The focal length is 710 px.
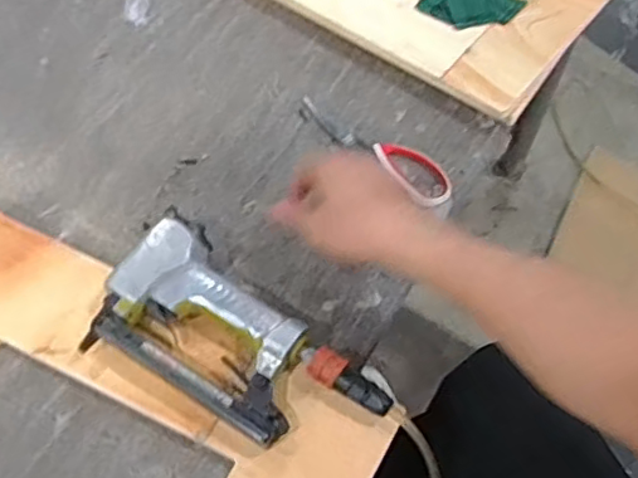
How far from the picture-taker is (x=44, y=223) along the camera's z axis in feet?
2.280

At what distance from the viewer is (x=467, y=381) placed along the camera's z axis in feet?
1.949

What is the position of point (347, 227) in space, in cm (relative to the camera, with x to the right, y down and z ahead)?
(2.4, -0.8, 55.2)

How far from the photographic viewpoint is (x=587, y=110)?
143.0 centimetres

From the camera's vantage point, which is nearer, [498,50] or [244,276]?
[244,276]

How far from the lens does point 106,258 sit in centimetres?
66.7

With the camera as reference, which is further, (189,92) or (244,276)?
(189,92)

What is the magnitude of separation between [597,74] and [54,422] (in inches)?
51.40

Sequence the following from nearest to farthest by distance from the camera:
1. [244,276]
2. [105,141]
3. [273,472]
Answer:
[273,472] < [244,276] < [105,141]

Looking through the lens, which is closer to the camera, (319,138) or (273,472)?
(273,472)

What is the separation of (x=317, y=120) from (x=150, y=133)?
0.572 feet

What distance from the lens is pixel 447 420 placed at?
1.971 ft

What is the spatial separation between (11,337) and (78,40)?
0.363m

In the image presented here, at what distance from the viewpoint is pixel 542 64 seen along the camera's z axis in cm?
76.3

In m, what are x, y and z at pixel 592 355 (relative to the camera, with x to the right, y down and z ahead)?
(0.180, 0.077, 0.450)

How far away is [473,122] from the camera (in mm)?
761

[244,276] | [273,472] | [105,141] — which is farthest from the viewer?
[105,141]

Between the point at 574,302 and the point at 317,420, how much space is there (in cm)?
23.3

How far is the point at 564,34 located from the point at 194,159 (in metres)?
0.427

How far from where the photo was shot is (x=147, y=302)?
60.0cm

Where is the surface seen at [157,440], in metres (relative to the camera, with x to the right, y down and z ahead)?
(-0.130, 0.166, 0.581)

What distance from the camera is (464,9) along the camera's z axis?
2.639ft

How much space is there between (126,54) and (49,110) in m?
0.106
